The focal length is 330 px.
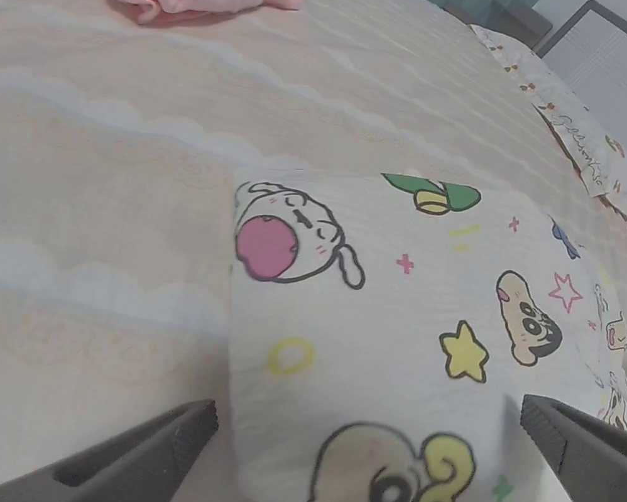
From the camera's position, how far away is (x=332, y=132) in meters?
0.19

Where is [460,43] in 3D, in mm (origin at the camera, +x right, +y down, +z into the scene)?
(341, -509, 652)

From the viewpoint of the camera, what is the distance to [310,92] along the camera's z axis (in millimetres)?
205

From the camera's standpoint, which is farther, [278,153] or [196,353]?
[278,153]

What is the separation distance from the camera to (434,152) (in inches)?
9.41

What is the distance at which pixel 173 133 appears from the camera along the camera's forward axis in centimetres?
13.9

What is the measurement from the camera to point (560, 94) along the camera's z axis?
1.992 feet

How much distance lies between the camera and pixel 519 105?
22.16 inches

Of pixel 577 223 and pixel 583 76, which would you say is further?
pixel 583 76

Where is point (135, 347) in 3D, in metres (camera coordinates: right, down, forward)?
(-0.055, 0.029, 0.093)

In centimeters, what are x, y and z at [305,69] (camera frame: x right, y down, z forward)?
(-0.9, -13.2, 21.9)

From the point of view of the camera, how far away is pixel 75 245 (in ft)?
0.32

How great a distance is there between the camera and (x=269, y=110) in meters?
0.18

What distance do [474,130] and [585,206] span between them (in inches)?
11.19

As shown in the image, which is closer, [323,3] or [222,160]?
[222,160]

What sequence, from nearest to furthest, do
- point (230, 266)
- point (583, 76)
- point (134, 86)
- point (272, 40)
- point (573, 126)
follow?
point (230, 266) → point (134, 86) → point (272, 40) → point (573, 126) → point (583, 76)

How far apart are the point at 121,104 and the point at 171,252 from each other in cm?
8.0

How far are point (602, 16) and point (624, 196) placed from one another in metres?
0.90

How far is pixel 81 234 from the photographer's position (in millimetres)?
102

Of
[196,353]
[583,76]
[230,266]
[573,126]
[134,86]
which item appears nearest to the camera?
[196,353]

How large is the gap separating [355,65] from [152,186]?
0.726ft

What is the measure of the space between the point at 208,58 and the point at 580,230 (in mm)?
447

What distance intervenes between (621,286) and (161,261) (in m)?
0.51
